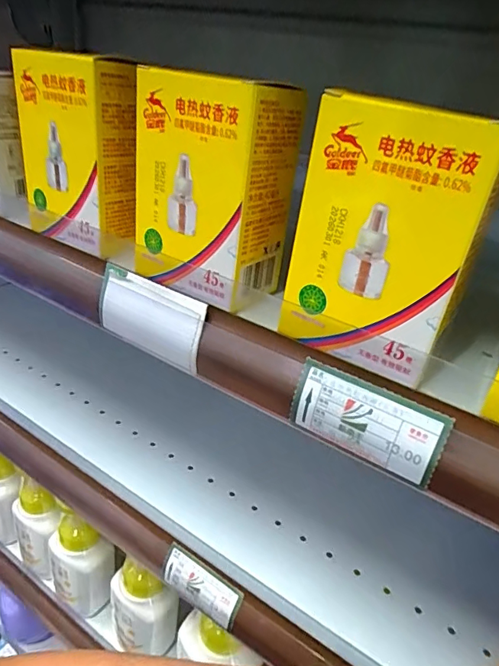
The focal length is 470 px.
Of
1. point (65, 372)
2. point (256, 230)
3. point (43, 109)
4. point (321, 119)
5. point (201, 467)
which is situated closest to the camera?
point (321, 119)

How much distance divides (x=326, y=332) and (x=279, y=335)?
24mm

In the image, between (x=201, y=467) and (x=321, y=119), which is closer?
(x=321, y=119)

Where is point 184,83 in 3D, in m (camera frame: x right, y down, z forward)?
(-0.028, -0.109, 0.203)

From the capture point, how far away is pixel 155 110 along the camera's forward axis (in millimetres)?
216

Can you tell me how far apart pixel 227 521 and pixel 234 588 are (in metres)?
0.071

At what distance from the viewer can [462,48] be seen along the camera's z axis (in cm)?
46.2

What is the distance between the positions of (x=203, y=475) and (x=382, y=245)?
0.289 meters

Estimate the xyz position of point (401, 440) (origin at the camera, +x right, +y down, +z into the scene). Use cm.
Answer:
(6.1, 4.3, 18.7)

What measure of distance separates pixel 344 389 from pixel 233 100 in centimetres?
12.8

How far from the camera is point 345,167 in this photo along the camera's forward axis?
0.175 m

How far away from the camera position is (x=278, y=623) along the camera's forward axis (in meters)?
0.305

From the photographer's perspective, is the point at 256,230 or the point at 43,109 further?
the point at 43,109

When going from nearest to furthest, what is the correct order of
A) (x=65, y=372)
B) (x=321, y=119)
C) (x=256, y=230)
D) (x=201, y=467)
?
1. (x=321, y=119)
2. (x=256, y=230)
3. (x=201, y=467)
4. (x=65, y=372)

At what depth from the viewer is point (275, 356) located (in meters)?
0.216

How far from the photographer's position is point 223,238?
8.50 inches

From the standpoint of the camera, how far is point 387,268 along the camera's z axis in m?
0.177

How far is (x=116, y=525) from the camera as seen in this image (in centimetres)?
36.7

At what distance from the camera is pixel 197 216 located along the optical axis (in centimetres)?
22.1

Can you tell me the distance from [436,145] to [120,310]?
0.573 feet

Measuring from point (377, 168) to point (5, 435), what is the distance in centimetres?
40.8

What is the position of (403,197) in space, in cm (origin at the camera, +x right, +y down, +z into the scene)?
(5.4, -4.8, 16.5)

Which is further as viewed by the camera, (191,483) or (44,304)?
(44,304)
